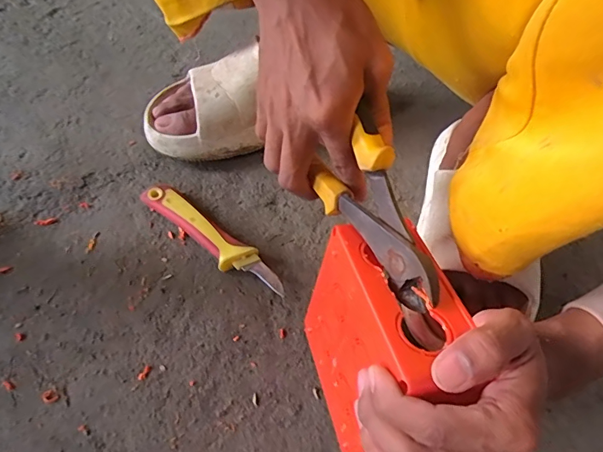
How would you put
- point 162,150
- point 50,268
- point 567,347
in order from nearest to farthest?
point 567,347 → point 50,268 → point 162,150

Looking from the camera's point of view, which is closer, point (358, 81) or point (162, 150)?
point (358, 81)

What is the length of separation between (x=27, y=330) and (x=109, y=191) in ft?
0.496

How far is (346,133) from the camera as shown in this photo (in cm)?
27.3

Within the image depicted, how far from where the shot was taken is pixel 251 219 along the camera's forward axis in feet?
1.435

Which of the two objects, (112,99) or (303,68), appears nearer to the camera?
(303,68)

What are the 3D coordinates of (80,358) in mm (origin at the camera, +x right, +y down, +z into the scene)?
(-180, 108, 353)

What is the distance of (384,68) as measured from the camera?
26.7 cm

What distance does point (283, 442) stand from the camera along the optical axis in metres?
0.328

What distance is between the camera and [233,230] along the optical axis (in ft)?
1.403

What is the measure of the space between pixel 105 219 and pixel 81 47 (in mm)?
302

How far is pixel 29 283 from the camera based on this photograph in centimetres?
38.6

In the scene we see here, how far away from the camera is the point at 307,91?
26.0 cm

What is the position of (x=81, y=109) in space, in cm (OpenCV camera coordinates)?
(-25.7, -13.6, 50.5)

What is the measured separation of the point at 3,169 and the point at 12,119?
7.2cm

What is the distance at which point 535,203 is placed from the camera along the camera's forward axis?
7.83 inches

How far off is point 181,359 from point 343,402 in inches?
5.69

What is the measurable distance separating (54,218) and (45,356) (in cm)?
13.8

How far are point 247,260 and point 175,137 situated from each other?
0.148 m

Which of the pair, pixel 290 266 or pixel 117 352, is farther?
pixel 290 266

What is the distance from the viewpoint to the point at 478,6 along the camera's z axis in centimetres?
28.4

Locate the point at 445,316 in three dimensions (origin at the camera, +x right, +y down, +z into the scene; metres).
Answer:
(0.082, 0.051, 0.246)

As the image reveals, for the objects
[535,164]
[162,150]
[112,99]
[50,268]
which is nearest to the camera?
[535,164]
